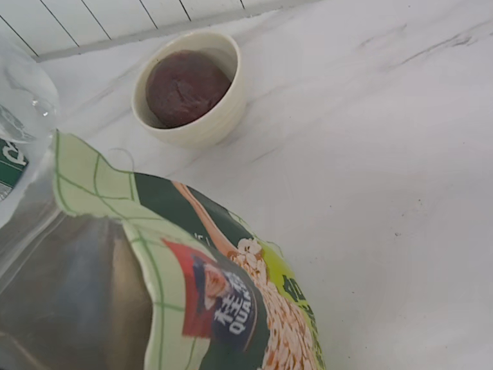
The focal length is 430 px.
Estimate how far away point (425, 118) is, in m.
0.379
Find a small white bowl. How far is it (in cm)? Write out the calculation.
Location: (198, 134)
Opposite edges: (181, 35), (194, 148)
Size in the image = √((194 - 181)² + (148 - 35)²) = 114 px
Physical size ≈ 11.1 cm
Depth = focal length · physical size / size in the image = 430 · 11.1 / 114 = 41.9 cm
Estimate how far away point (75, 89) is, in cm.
55.9
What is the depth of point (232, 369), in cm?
16.0
